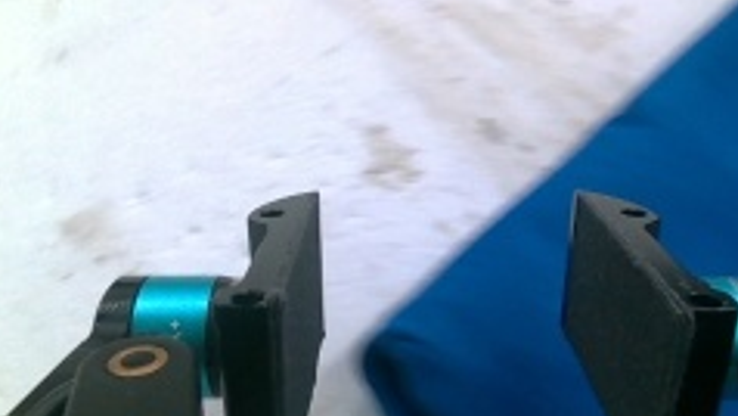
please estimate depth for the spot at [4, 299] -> 14.7 cm
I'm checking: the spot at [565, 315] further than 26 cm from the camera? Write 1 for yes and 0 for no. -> 0
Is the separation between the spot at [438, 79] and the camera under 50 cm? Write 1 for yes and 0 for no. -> 1
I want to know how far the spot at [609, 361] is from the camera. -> 9.3 cm
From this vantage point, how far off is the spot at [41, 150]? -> 17.1 cm
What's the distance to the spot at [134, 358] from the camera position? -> 7.2 cm
